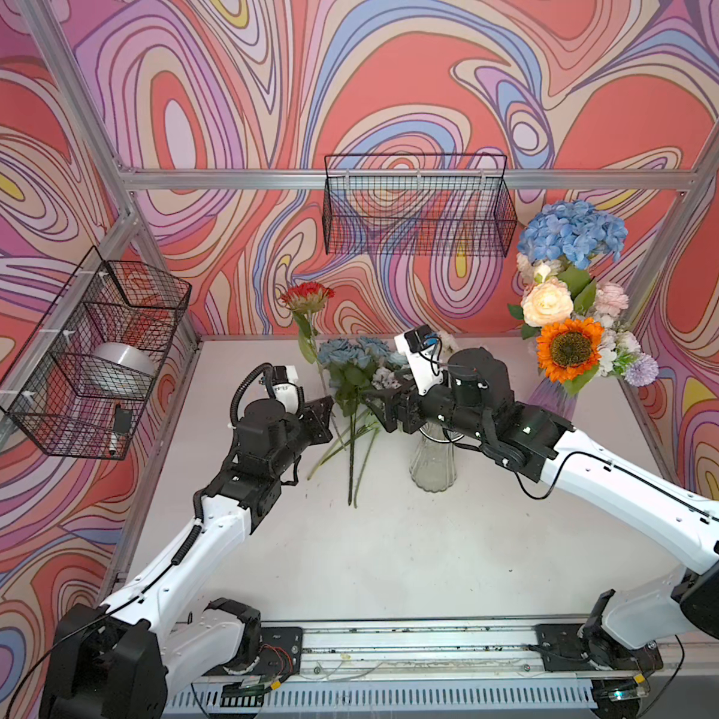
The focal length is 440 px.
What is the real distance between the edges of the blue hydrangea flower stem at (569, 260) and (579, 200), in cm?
12.2
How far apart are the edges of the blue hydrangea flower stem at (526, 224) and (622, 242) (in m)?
0.170
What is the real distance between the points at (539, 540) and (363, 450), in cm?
40.8
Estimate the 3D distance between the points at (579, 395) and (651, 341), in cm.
32.0
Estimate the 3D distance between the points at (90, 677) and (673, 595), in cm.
60.6
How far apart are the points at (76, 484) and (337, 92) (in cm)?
87.4
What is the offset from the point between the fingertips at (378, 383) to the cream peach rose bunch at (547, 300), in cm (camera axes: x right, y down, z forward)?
27.9, -13.8, 1.8
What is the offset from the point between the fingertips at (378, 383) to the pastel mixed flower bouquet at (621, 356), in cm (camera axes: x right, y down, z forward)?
43.5, -4.9, 8.2
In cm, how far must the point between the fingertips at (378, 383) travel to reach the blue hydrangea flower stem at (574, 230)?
42.9
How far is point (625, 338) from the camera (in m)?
0.829
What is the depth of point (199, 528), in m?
0.515
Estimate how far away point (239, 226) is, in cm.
103.0
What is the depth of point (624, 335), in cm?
83.3
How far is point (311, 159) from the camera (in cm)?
92.2
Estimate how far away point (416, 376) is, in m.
0.617
